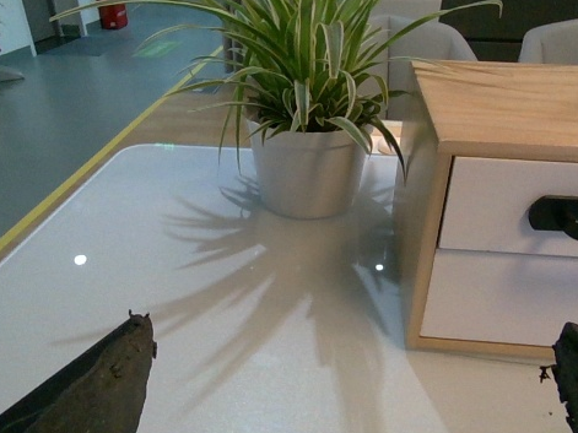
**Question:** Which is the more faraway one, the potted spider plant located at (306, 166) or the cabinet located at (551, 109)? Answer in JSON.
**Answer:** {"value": "potted spider plant"}

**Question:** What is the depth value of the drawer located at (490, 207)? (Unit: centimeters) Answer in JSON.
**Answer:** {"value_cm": 35.8}

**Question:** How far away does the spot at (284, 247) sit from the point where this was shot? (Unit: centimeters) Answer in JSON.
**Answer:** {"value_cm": 60.4}

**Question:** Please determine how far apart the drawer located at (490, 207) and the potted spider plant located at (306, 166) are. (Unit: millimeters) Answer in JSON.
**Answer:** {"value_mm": 278}

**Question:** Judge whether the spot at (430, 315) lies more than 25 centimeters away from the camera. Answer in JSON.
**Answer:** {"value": true}

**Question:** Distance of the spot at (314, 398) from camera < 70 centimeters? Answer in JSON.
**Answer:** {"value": true}

